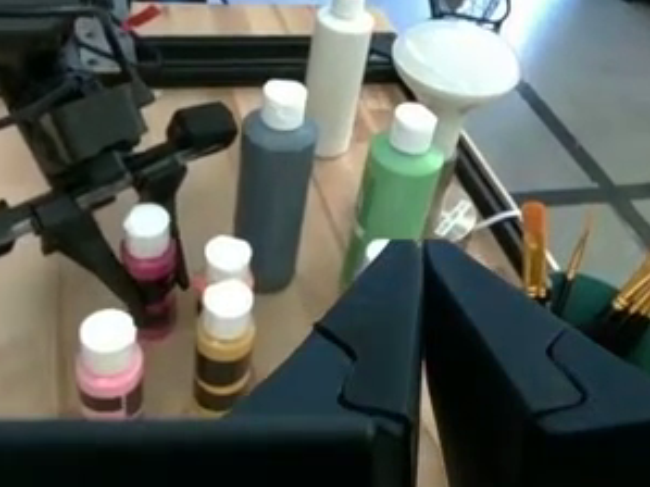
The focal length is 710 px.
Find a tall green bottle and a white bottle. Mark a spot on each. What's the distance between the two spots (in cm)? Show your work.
Tall green bottle: pixel (398, 194), depth ≈ 45.4 cm
White bottle: pixel (340, 64), depth ≈ 59.9 cm
Difference across the image ≈ 11.1 cm
Depth difference = 59.9 − 45.4 = 14.5 cm
Total distance = √(difference across the image² + depth difference²) = √(11.1² + 14.5²) = 18.3 cm
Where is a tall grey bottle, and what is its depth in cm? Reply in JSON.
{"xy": [275, 183], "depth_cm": 45.7}
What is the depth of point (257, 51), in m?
0.766
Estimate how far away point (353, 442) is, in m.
0.035
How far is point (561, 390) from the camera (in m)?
0.063
